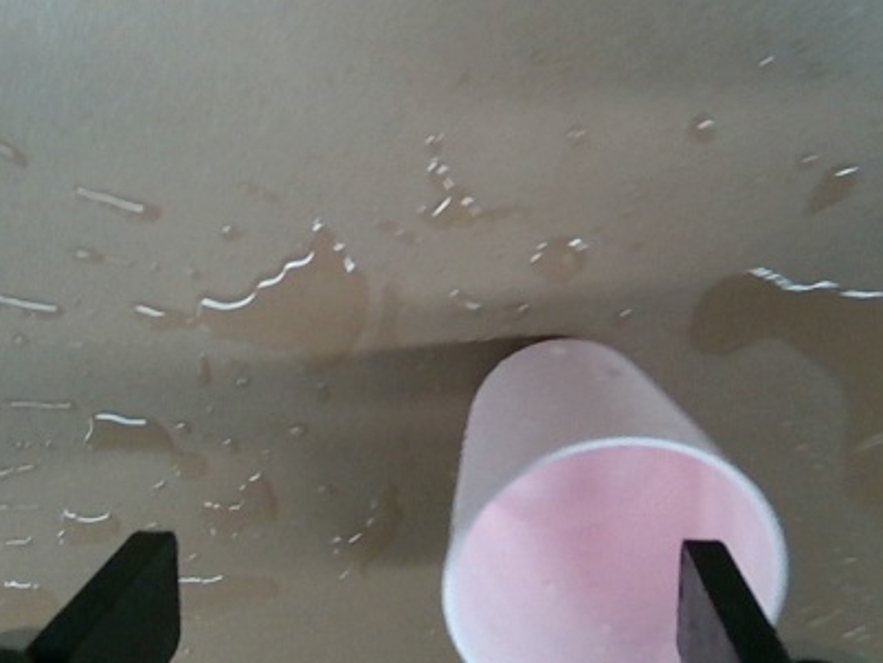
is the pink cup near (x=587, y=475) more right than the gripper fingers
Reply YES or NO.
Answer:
YES
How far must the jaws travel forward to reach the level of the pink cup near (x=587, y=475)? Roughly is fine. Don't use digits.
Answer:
ten centimetres
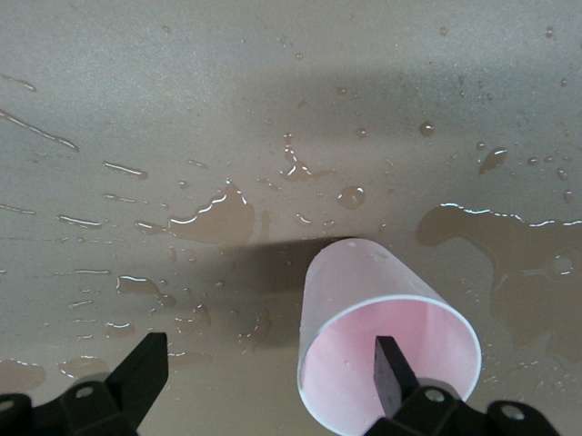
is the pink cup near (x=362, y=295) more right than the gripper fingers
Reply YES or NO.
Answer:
YES
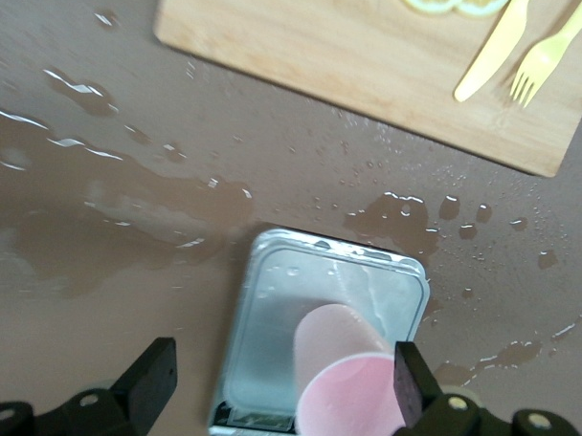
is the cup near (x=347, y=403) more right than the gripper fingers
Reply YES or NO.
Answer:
YES
